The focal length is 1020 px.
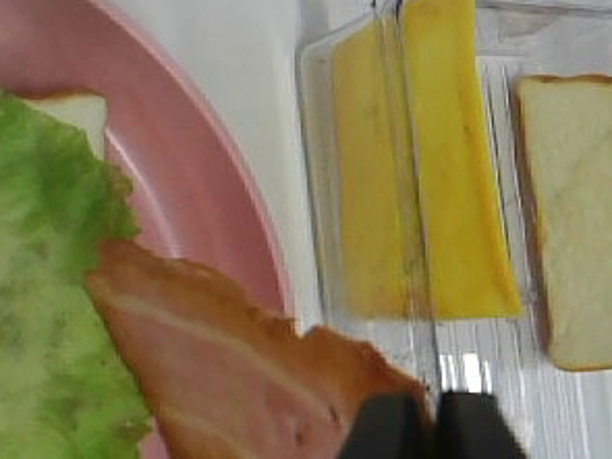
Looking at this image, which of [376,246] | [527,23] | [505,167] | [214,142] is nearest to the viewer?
[214,142]

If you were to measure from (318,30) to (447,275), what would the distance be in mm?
99

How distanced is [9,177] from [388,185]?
0.10m

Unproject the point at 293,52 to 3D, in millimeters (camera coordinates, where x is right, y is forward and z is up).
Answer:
(-4, 315, 54)

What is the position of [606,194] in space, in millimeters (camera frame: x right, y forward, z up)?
(105, 347, 12)

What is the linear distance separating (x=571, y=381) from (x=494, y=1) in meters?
0.16

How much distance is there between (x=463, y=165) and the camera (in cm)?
25.4

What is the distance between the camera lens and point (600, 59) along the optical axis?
0.37 metres

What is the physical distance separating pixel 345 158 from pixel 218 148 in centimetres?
5.9

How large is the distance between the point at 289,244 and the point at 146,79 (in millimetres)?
80

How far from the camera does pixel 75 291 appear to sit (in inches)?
9.22

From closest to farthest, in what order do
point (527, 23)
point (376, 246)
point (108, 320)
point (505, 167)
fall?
1. point (108, 320)
2. point (376, 246)
3. point (527, 23)
4. point (505, 167)

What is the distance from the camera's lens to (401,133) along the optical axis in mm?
274

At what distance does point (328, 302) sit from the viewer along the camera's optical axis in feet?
1.04

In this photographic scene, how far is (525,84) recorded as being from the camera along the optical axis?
0.37 metres

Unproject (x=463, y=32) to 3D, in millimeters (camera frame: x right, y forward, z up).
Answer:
(39, 249, 49)

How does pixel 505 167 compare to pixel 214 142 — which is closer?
pixel 214 142

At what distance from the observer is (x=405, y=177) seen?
27.5 cm

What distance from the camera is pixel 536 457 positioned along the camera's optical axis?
1.234ft

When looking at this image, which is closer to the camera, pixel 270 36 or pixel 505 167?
pixel 270 36

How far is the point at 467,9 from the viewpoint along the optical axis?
249 mm

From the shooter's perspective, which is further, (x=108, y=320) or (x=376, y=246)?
(x=376, y=246)
